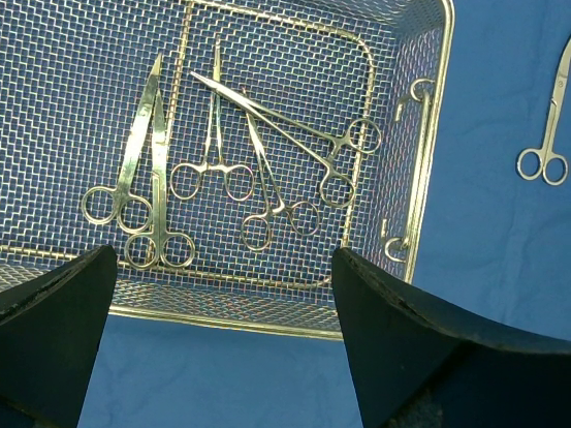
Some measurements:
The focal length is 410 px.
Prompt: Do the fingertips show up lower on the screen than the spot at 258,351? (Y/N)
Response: N.

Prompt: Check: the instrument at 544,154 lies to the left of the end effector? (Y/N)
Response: N.

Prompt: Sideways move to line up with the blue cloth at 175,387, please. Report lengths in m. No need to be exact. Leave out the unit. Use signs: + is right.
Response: -0.05

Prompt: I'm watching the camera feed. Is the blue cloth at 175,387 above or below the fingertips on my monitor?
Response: Below.

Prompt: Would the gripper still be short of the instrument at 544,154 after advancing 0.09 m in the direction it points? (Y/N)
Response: Y.

